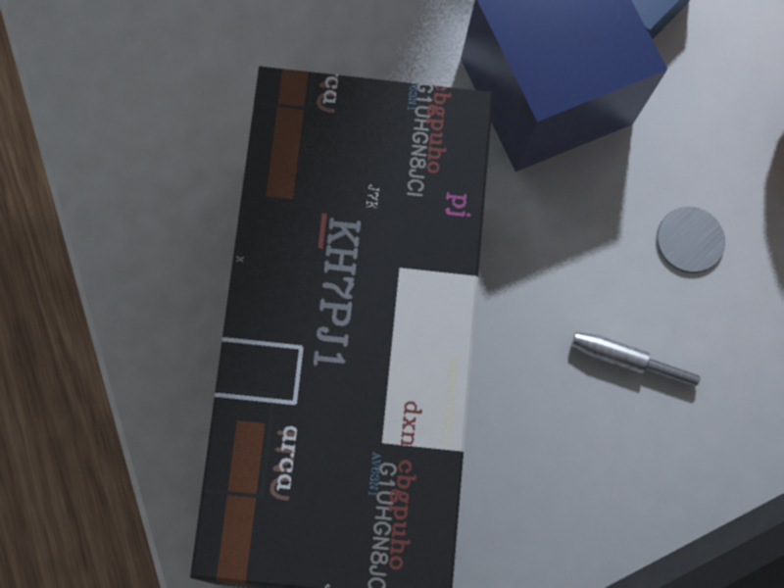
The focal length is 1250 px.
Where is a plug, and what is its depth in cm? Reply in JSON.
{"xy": [629, 357], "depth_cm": 39.7}
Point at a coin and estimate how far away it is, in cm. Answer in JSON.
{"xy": [690, 239], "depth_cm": 41.3}
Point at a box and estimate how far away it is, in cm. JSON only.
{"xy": [347, 337], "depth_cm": 32.2}
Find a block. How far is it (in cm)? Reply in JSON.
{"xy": [560, 71], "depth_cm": 37.9}
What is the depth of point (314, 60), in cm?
42.4
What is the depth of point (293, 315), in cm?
32.2
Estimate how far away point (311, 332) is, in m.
0.321
